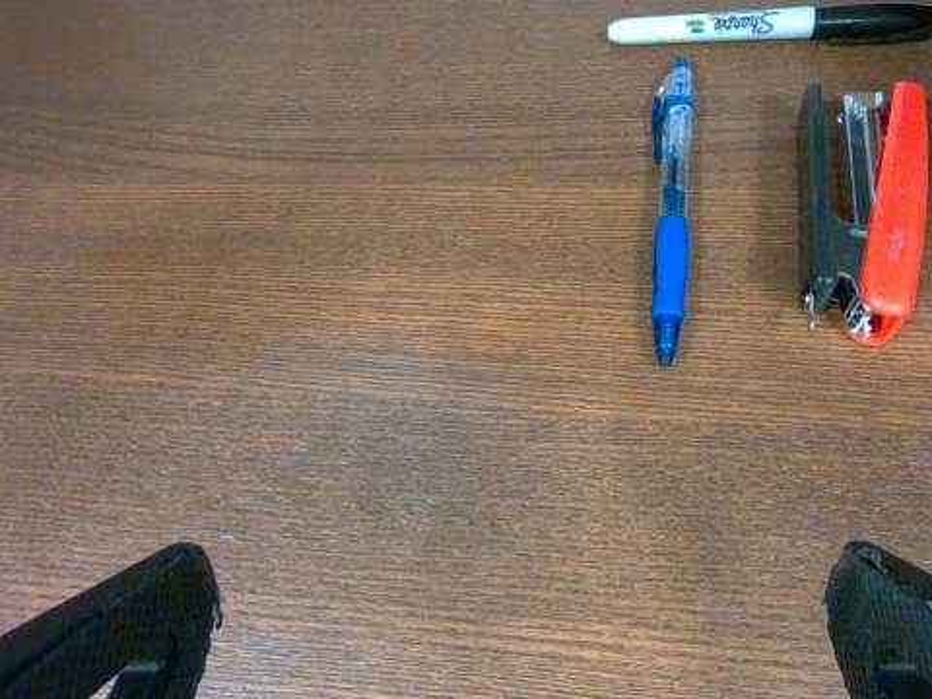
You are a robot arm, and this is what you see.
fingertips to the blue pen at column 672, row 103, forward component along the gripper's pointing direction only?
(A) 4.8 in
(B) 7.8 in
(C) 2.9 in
(B) 7.8 in
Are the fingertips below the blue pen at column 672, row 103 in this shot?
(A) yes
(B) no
(A) yes
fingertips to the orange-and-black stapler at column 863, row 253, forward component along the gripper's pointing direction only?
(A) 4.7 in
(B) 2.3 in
(A) 4.7 in
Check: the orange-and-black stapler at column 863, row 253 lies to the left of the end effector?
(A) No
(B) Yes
(A) No
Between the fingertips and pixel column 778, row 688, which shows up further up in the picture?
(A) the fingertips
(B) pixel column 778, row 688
(A) the fingertips
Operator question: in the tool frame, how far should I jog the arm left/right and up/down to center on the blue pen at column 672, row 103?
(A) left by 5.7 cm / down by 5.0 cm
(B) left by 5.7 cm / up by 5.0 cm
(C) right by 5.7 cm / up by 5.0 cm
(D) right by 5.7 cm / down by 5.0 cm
(C) right by 5.7 cm / up by 5.0 cm
